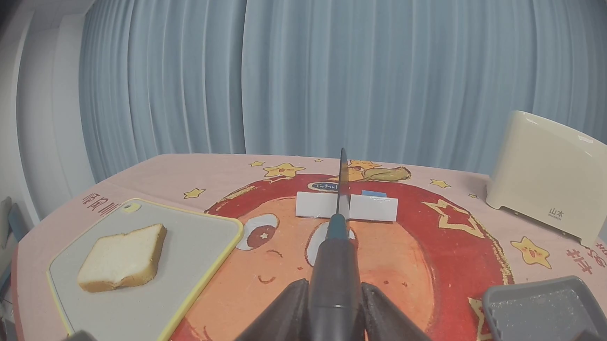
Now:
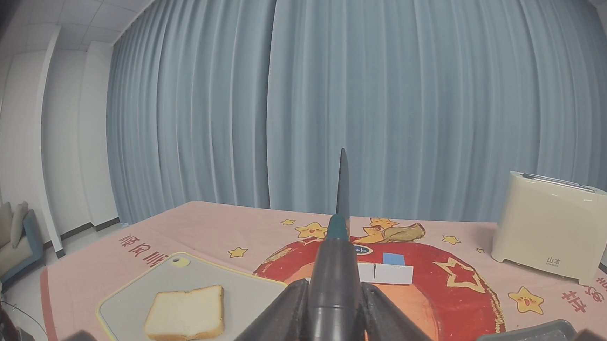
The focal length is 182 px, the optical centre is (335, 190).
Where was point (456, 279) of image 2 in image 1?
[450, 220]
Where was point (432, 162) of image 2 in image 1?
[419, 115]
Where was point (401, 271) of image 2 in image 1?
[382, 208]
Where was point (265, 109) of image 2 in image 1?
[240, 56]
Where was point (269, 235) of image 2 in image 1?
[233, 176]
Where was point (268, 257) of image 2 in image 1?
[226, 196]
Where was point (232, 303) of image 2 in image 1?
[172, 244]
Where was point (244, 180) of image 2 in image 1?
[219, 134]
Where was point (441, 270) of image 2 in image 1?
[430, 210]
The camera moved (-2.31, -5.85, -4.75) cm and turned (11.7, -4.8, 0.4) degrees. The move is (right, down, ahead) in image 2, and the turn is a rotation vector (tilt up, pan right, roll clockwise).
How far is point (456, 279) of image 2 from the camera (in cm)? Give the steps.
Same point in image 1: (450, 220)
Lens distortion: too large to triangulate
Estimated depth ~ 23.1 cm
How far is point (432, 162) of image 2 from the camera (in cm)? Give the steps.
Same point in image 1: (419, 115)
Lens distortion: too large to triangulate
Estimated depth ~ 85.7 cm
